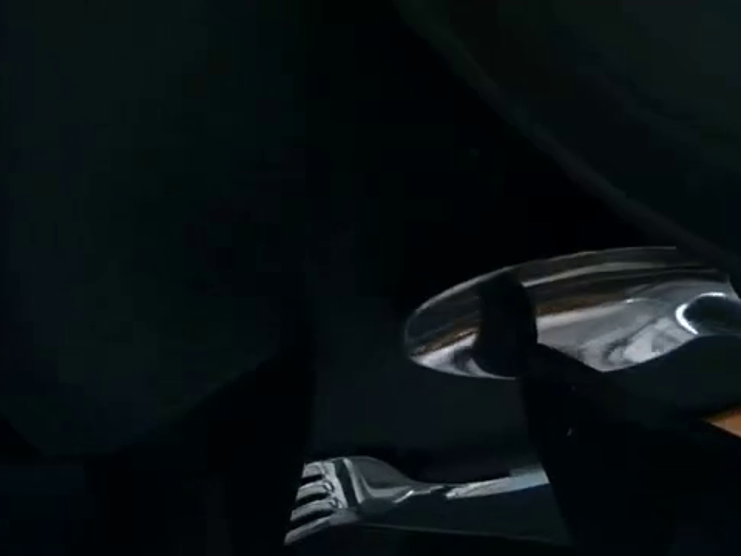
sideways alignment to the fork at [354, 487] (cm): 2 left
